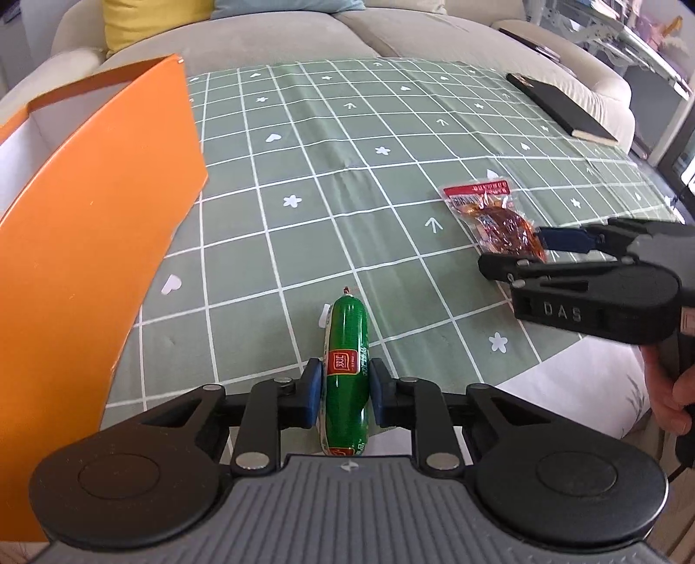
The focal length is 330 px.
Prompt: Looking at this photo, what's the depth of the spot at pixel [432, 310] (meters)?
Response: 0.195

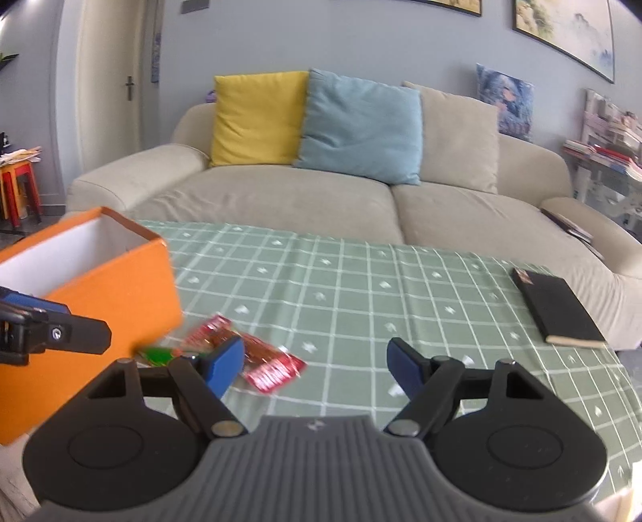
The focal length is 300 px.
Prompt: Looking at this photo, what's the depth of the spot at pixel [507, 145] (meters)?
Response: 1.049

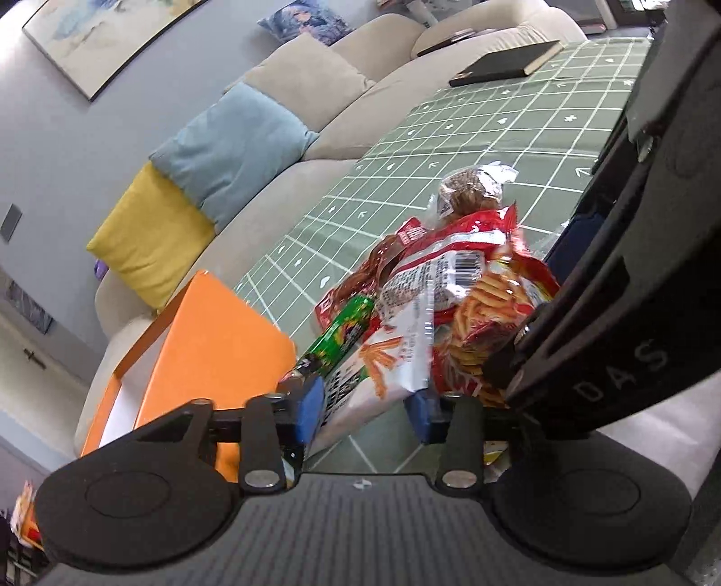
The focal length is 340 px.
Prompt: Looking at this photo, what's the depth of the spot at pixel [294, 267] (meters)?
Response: 0.434

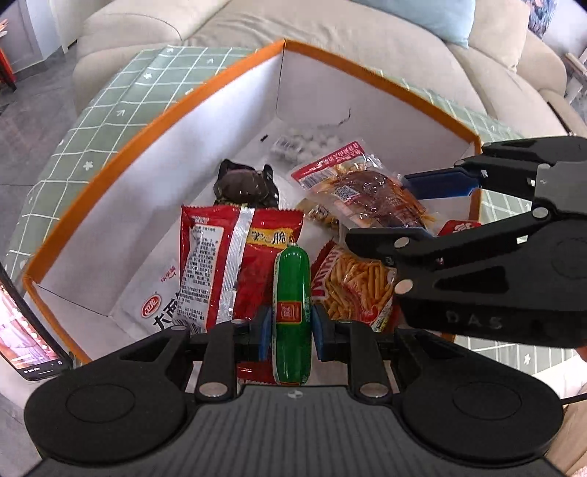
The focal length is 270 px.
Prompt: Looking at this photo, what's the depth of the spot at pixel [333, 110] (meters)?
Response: 0.262

